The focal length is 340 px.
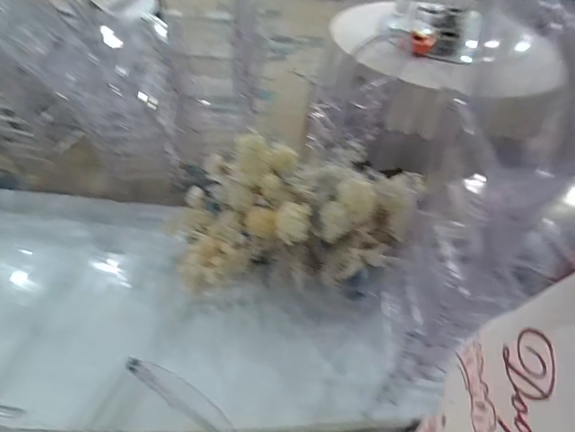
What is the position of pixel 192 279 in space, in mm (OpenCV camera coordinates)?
(-416, 277, 1494)

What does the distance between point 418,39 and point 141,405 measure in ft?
6.935

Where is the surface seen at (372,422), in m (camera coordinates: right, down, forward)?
(0.299, 0.723, 1.201)

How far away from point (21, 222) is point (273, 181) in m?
1.328

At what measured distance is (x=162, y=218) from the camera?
6.626 feet

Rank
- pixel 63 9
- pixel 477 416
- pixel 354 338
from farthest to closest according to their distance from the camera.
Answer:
pixel 63 9
pixel 354 338
pixel 477 416

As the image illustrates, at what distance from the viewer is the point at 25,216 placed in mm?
1786

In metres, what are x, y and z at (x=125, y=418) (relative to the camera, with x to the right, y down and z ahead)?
(-0.556, 0.692, 1.173)

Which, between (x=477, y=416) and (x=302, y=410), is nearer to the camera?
(x=477, y=416)

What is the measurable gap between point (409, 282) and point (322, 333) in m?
0.462

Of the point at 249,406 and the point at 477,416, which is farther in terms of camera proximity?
the point at 249,406

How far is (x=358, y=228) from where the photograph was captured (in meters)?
1.477

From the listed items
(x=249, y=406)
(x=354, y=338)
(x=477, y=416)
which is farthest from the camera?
(x=354, y=338)

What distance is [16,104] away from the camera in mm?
2025

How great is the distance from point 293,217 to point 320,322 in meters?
0.493

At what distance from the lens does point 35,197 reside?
2121 mm

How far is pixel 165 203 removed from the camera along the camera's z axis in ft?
7.351

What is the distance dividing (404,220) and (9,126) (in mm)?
2432

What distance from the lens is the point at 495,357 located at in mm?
246

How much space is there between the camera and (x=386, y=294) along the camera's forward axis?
125.0 centimetres

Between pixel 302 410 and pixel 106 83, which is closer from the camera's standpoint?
pixel 302 410

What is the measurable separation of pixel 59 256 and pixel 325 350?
135.5cm

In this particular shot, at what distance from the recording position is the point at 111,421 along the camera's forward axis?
117.3 cm
